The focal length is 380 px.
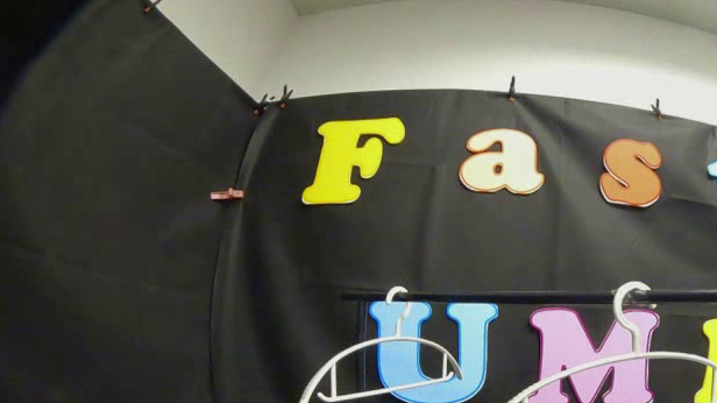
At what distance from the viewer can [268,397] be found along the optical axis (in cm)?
91.2

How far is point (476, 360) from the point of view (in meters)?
0.772

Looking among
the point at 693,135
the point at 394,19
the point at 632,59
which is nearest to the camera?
the point at 693,135

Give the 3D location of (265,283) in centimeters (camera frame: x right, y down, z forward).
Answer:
(-27.9, 24.5, 104.4)

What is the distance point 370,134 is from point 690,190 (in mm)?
976

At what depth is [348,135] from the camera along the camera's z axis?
116.0 centimetres

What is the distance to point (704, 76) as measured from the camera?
3.558 feet

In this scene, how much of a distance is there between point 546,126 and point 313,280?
0.829 meters

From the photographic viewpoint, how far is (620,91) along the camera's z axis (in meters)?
1.045

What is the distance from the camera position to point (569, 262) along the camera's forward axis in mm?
794

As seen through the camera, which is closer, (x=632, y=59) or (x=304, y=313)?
(x=304, y=313)

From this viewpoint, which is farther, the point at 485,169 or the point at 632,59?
the point at 632,59

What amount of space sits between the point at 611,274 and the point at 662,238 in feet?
0.679

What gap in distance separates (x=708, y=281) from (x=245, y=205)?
1.383 meters

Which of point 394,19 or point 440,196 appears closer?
point 440,196

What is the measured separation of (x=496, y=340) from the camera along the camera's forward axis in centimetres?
77.6

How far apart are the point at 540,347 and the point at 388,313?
39.3 centimetres

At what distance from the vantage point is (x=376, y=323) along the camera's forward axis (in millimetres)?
898

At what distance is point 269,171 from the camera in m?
1.196

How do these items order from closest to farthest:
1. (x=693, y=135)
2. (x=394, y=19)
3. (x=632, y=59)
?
(x=693, y=135) → (x=632, y=59) → (x=394, y=19)

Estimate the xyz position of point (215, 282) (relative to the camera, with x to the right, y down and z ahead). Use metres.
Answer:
(-0.451, 0.235, 1.062)

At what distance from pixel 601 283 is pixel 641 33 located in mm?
1616

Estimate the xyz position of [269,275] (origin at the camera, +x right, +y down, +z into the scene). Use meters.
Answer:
(-0.267, 0.220, 1.049)
